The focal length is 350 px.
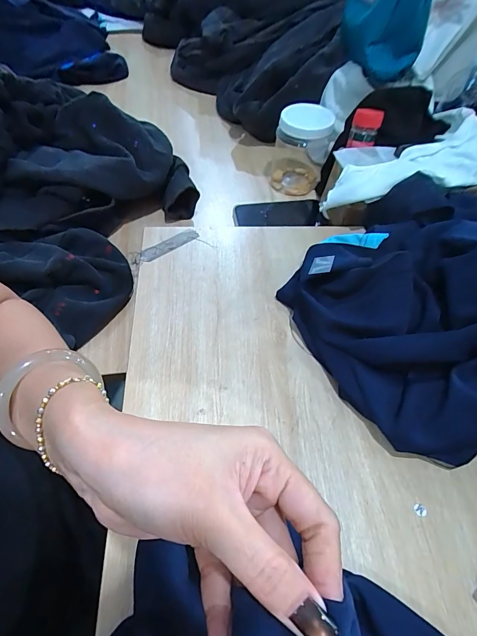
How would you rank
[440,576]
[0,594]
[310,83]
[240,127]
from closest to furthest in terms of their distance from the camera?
[0,594] < [440,576] < [310,83] < [240,127]

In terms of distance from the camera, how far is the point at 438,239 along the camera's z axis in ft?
1.433

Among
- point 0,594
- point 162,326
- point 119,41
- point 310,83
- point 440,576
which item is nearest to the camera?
point 0,594

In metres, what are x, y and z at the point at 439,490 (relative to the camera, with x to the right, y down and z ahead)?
(0.199, 0.176, 0.362)

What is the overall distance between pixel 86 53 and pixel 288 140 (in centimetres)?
60.3

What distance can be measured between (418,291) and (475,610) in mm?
311

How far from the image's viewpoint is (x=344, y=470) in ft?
1.186

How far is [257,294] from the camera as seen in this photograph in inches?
19.16

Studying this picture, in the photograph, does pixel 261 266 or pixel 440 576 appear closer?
pixel 440 576

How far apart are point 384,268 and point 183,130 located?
586 millimetres

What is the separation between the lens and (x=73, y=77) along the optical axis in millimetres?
852

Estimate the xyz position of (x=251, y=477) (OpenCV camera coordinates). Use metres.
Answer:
(0.005, 0.072, 0.154)

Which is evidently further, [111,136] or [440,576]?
[111,136]

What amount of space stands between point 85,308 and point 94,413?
33.3cm

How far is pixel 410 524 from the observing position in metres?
0.339

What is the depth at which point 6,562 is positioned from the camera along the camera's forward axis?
0.824ft

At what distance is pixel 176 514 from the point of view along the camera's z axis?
132mm

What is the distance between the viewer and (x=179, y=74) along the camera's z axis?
922 mm

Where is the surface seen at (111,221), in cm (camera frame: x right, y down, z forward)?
(-21.9, -16.1, 58.0)

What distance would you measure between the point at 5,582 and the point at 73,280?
1.116 feet

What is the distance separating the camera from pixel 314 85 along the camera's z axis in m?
0.733

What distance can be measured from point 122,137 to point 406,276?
0.467 meters

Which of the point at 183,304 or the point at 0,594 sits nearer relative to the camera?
the point at 0,594
